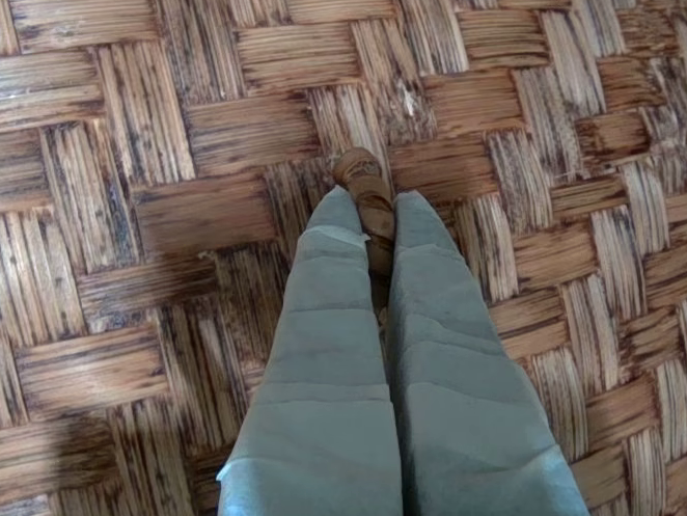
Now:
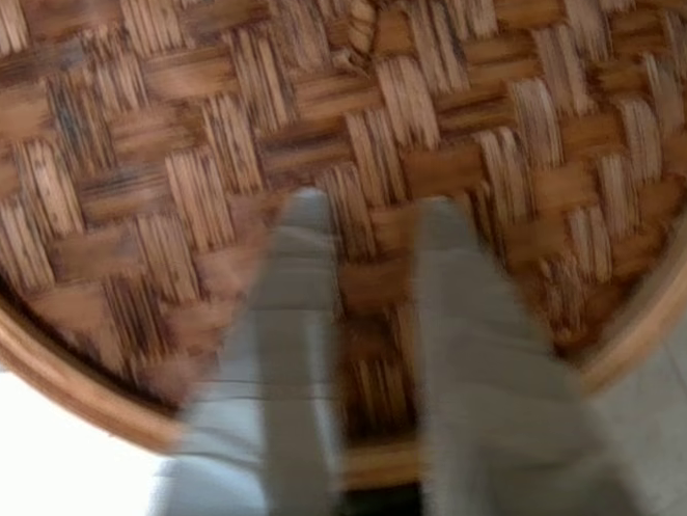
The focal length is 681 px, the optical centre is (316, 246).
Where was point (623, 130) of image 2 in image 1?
[656, 400]
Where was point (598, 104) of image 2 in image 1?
[630, 373]
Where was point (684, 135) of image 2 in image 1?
out of view
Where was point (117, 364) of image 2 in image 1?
out of view
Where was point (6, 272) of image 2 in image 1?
out of view
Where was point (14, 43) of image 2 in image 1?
out of view
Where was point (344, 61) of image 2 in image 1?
hidden
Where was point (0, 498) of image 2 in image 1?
out of view
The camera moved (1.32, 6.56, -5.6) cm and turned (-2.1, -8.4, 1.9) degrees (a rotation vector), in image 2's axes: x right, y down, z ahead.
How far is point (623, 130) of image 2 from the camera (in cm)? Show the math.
In image 1: (656, 400)
Lens distortion: small
Without the rotation = (656, 400) rotated by (2.1, 8.4, -1.9) degrees = (793, 373)
Parallax in y = 373 − 130 = 243 px
Pixels from centre = 373 − 246 = 127 px
Depth = (focal length × move down − pixels from centre × move ahead) / parallax = (681 × 6.56 − 127 × (-5.6)) / 243 = (4467.36 − (-711.2)) / 243 = 5178.56 / 243 = 21.3 cm
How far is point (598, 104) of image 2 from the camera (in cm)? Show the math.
In image 1: (630, 373)
Lens distortion: small
Without the rotation = (630, 373) rotated by (2.1, 8.4, -1.9) degrees = (762, 344)
Parallax in y = 344 − 104 = 240 px
Pixels from centre = 344 − 246 = 98 px
Depth = (focal length × move down − pixels from centre × move ahead) / parallax = (681 × 6.56 − 98 × (-5.6)) / 240 = (4467.36 − (-548.8)) / 240 = 5016.16 / 240 = 20.9 cm
